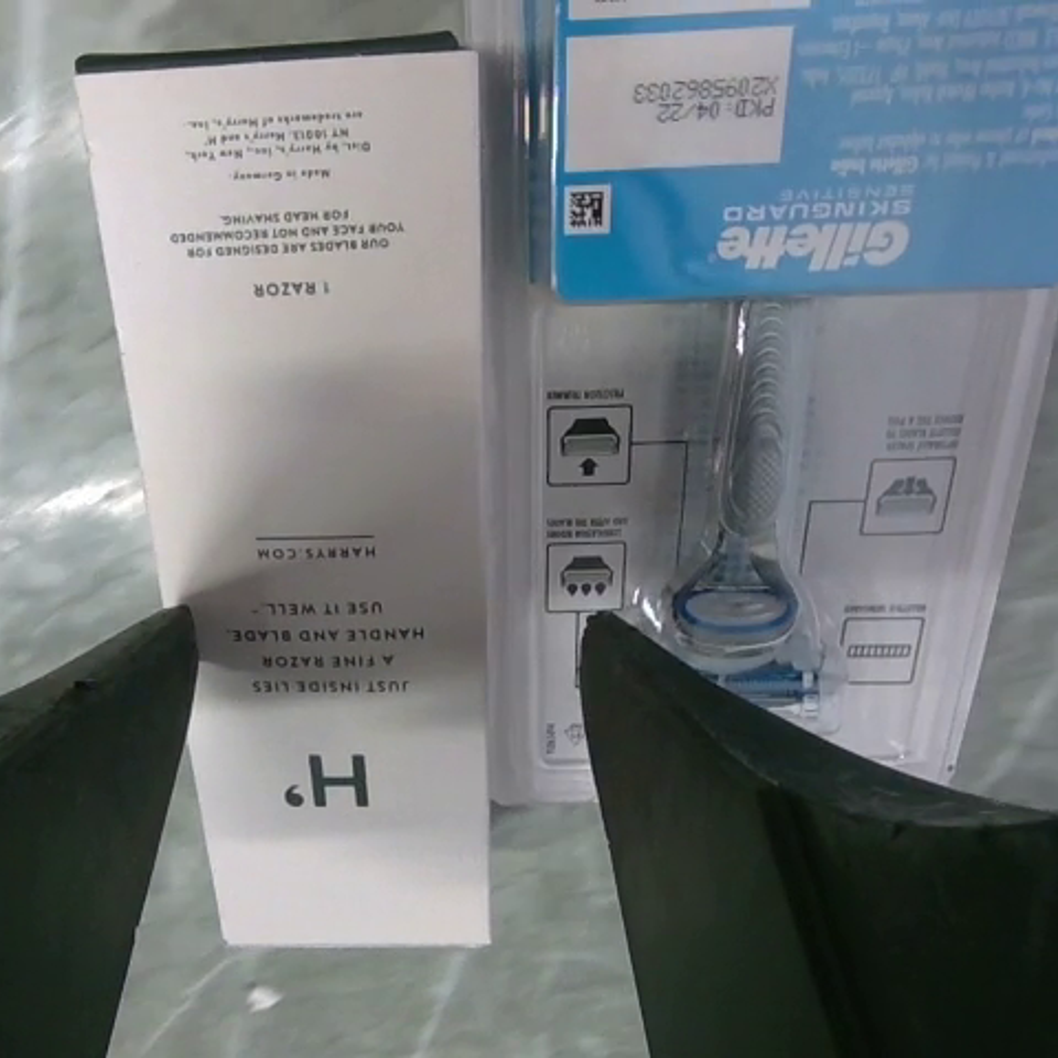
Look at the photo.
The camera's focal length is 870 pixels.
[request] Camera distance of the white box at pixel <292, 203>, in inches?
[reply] 4.7 inches.
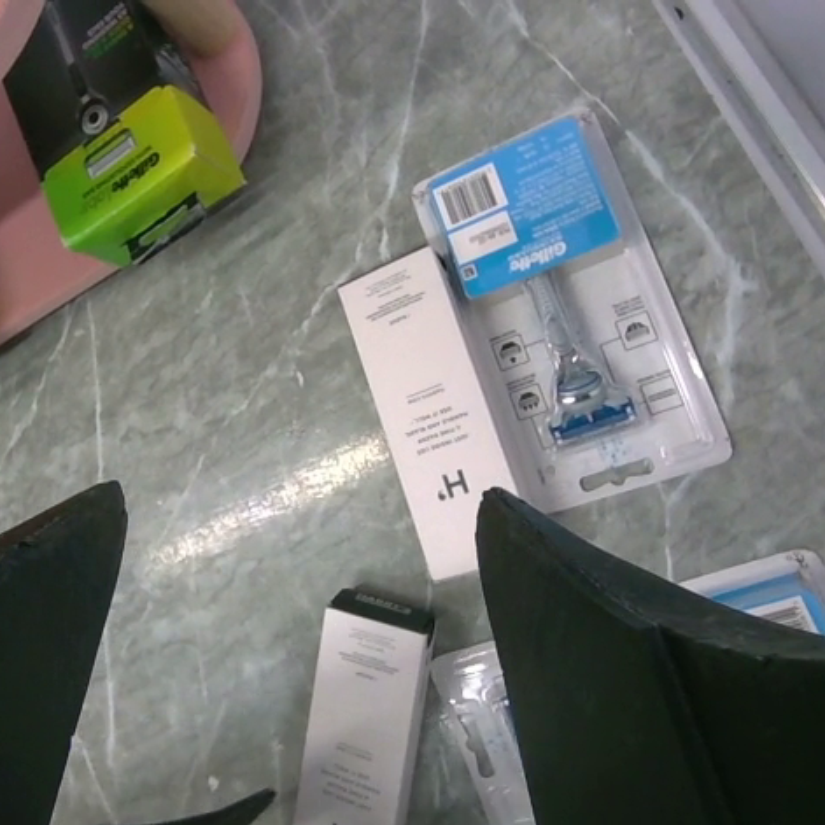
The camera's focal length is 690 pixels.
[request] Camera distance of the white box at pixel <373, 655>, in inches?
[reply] 14.3 inches.
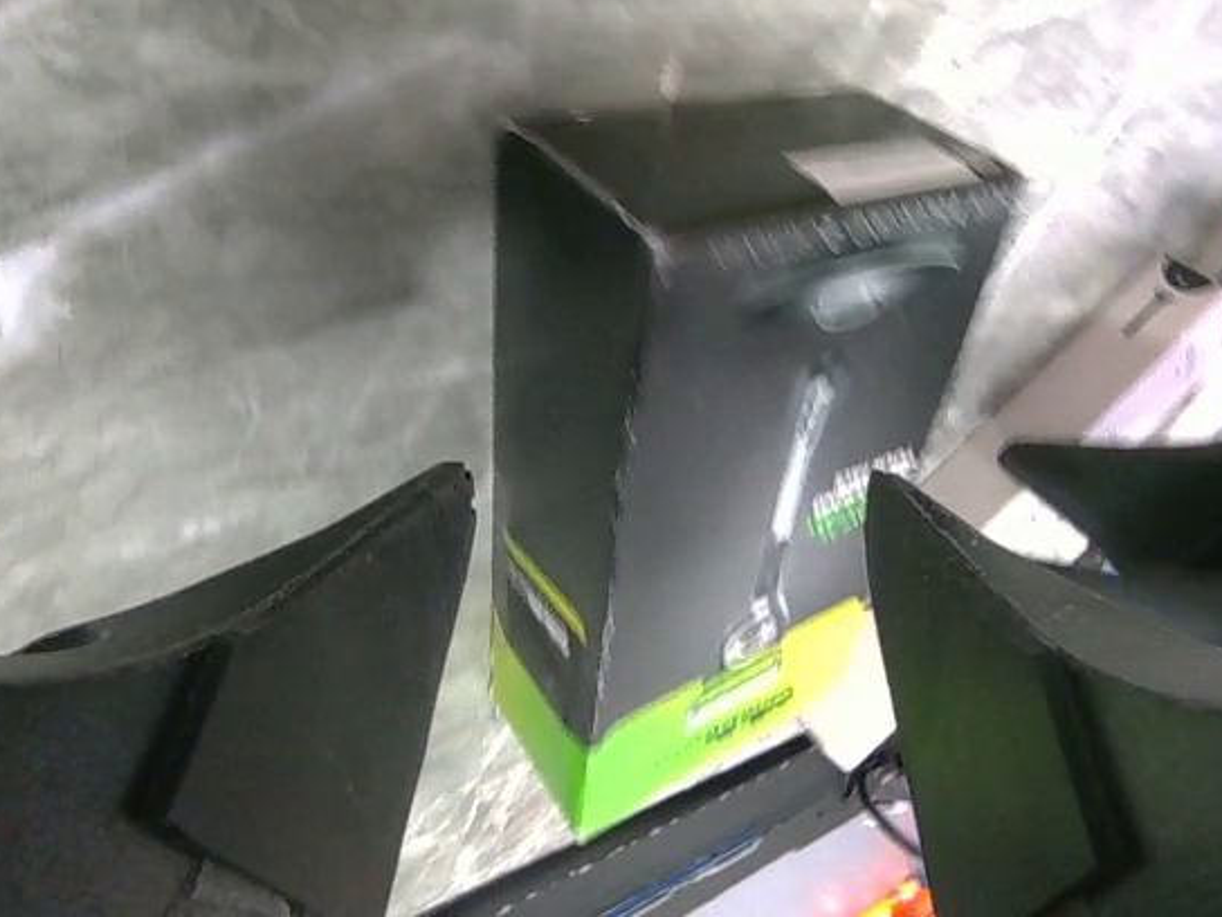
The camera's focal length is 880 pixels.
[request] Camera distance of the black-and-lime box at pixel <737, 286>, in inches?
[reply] 5.9 inches.
